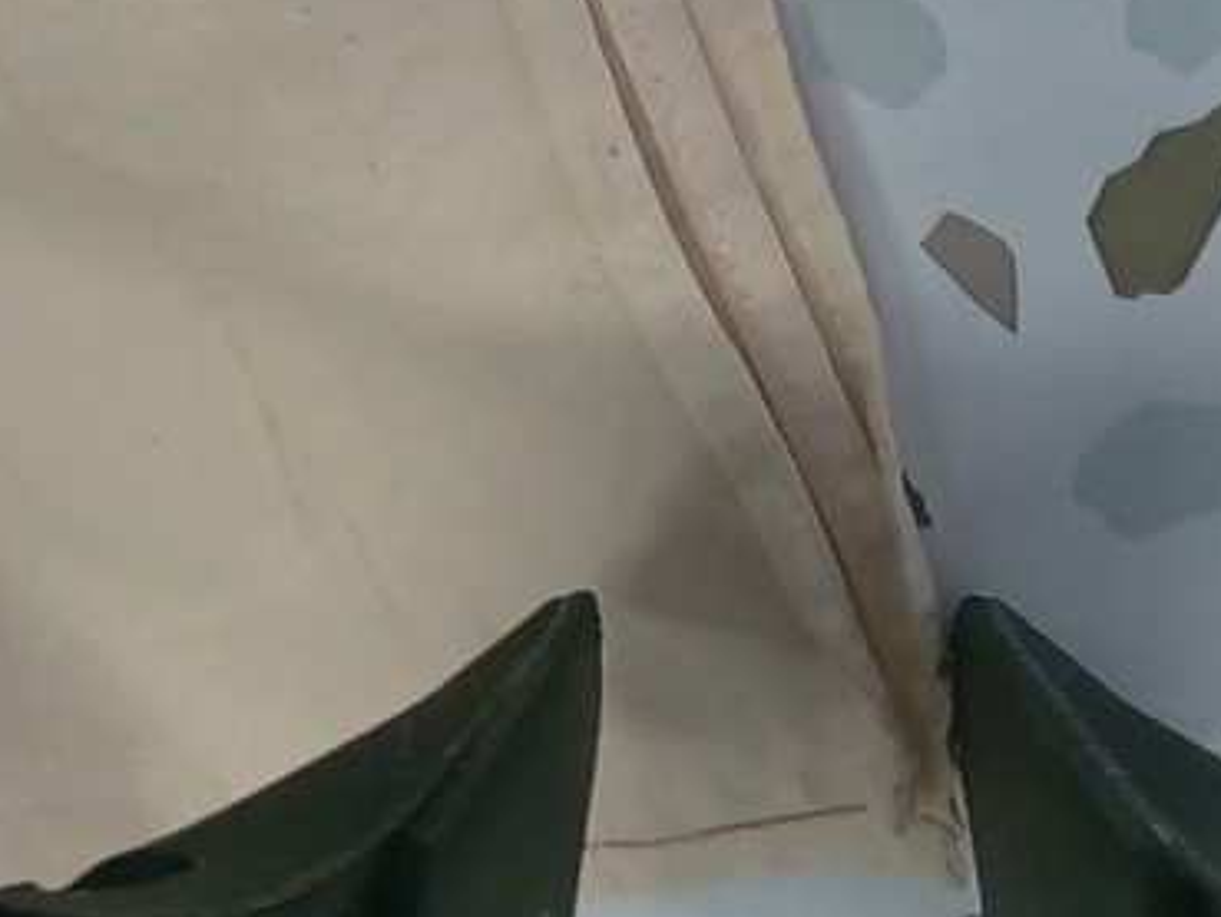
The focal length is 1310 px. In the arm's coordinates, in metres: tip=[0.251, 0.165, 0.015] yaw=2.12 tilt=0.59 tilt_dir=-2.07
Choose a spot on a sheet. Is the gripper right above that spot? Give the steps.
Sheet: pixel (130, 256)
Going straight down, the gripper lands at: (788, 612)
Error right in the picture ≈ -0.082 m
Error up in the picture ≈ 0.038 m
Picture right, in the arm's axes = (cos(yaw), sin(yaw)) = (cos(2.12), sin(2.12)) = (-0.522, 0.853)
Picture up, in the arm's axes = (-sin(yaw), cos(yaw)) = (-0.853, -0.522)
Move = error right × picture right + error up × picture up = -0.082 × (-0.522, 0.853) + 0.038 × (-0.853, -0.522) = (0.010, -0.090) m
New position = tip + move = (0.251, 0.165) + (0.010, -0.090) = (0.261, 0.075) m
Distance to move = √(0.010² + (-0.090)²) = 0.091 m
Lined up (within 0.02 m)? 0.091 ≥ 0.02, so no
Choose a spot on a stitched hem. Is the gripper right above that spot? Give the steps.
Stitched hem: pixel (696, 157)
Going straight down, the gripper lands at: (788, 612)
Error right in the picture ≈ -0.010 m
Error up in the picture ≈ 0.053 m
Picture right, in the arm's axes = (cos(yaw), sin(yaw)) = (cos(2.12), sin(2.12)) = (-0.522, 0.853)
Picture up, in the arm's axes = (-sin(yaw), cos(yaw)) = (-0.853, -0.522)
Move = error right × picture right + error up × picture up = -0.010 × (-0.522, 0.853) + 0.053 × (-0.853, -0.522) = (-0.040, -0.036) m
New position = tip + move = (0.251, 0.165) + (-0.040, -0.036) = (0.211, 0.129) m
Distance to move = √((-0.040)² + (-0.036)²) = 0.054 m
Lined up (within 0.02 m)? 0.054 ≥ 0.02, so no
